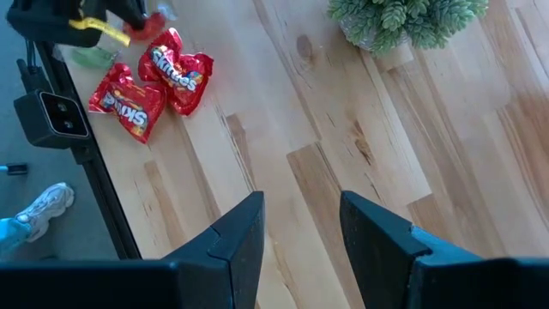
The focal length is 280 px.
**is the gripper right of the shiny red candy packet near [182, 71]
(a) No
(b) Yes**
b

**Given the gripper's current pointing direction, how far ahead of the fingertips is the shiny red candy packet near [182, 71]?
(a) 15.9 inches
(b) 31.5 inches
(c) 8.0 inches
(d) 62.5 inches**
c

